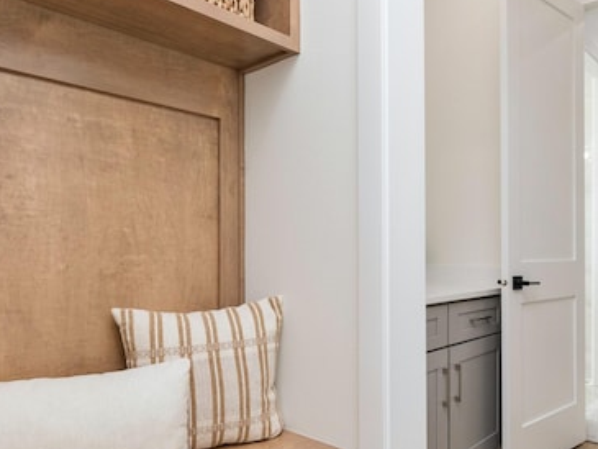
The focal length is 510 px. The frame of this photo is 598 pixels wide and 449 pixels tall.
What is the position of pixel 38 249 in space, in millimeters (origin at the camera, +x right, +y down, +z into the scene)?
(-633, 65, 1331)

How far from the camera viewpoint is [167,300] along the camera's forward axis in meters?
1.53

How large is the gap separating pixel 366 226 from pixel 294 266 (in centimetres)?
31

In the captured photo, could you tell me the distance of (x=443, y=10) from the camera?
2.65 meters

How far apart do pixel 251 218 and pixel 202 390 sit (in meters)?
0.56

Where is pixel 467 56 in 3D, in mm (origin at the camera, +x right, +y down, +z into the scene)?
(855, -841, 2542)

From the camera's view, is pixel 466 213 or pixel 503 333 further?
pixel 466 213

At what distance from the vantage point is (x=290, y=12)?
1.52m

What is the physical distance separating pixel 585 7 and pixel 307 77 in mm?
1938

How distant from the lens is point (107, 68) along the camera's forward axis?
4.73ft

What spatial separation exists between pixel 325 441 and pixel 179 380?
0.43 meters

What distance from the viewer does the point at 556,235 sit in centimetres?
230

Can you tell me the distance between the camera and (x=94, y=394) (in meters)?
1.19

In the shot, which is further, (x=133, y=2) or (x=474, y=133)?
(x=474, y=133)

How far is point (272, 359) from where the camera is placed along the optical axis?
148 cm

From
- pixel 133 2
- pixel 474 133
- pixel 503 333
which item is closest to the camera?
pixel 133 2

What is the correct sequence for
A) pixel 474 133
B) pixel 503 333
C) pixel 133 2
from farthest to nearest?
pixel 474 133 > pixel 503 333 > pixel 133 2

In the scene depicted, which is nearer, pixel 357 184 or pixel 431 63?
pixel 357 184

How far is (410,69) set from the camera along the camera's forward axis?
1.33 m

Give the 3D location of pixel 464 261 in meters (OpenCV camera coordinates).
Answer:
(0.83, 0.19, 2.49)

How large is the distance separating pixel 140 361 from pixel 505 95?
172 centimetres

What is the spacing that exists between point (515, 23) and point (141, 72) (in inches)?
61.1

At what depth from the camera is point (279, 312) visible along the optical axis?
59.8 inches
